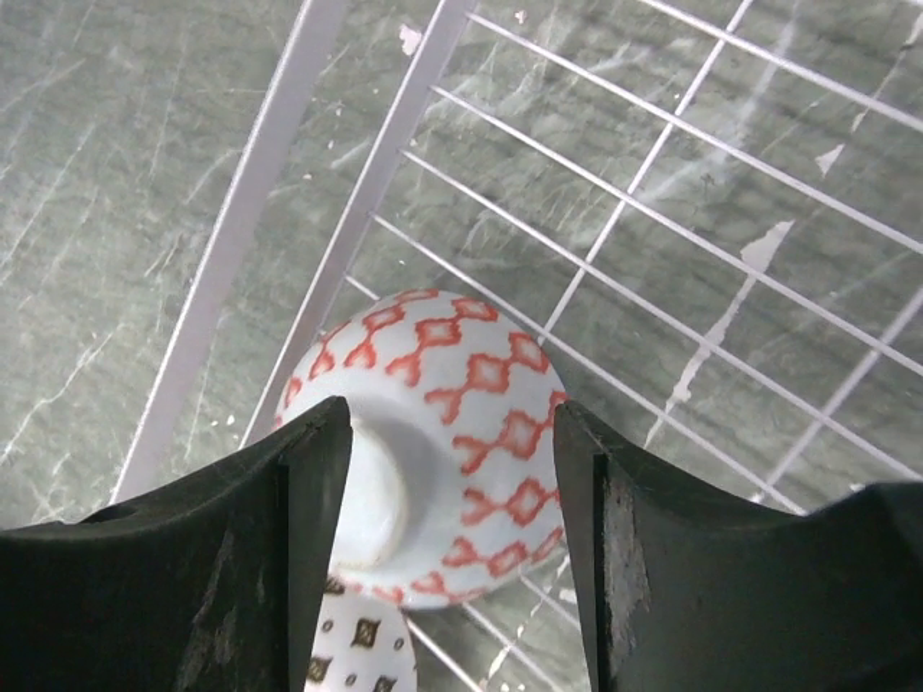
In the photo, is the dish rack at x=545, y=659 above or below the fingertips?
Below.
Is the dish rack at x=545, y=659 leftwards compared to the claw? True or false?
False.
